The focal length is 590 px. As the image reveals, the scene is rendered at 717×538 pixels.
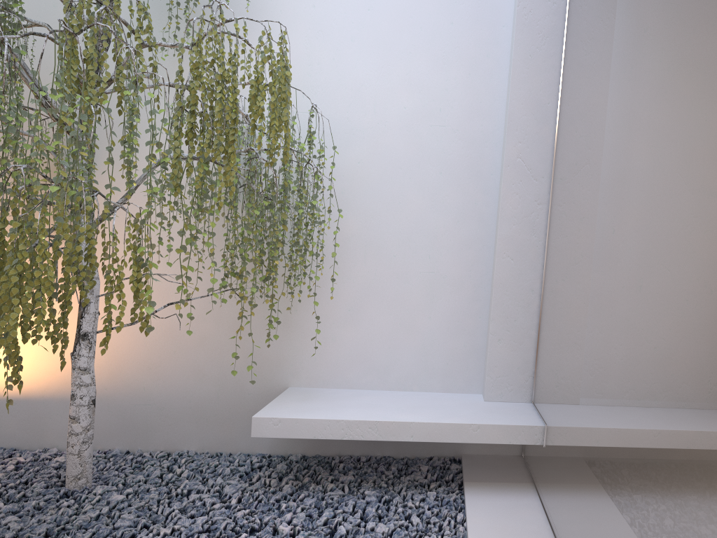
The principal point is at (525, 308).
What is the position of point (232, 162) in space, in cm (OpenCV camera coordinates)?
(-118, -59, 237)

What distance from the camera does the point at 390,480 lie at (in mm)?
3249

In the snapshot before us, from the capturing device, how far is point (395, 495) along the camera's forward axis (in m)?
3.09

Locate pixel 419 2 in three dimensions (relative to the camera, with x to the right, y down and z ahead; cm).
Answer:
(-65, -180, 346)

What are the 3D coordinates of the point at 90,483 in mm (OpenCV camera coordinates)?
(-2138, 865, 2925)

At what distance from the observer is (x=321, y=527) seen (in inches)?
105

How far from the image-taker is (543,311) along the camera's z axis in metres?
3.42

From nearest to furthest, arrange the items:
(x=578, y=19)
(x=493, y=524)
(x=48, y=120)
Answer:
(x=493, y=524) < (x=578, y=19) < (x=48, y=120)

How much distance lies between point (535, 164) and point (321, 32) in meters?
1.47

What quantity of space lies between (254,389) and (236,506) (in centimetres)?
88

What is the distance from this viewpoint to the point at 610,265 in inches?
82.0

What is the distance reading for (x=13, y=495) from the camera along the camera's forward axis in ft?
9.08

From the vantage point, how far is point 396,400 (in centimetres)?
339

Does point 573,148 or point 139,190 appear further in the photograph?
point 139,190

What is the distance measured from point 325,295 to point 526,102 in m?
1.63

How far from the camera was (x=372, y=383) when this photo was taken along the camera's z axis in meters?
3.60

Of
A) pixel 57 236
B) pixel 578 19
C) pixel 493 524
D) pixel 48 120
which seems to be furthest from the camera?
pixel 48 120

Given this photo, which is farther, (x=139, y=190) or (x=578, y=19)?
(x=139, y=190)

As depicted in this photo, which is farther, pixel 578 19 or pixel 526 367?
pixel 526 367

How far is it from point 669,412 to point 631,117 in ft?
3.36

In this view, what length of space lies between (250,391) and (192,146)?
165 cm

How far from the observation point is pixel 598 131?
2411 millimetres

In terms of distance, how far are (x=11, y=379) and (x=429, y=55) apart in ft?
8.41
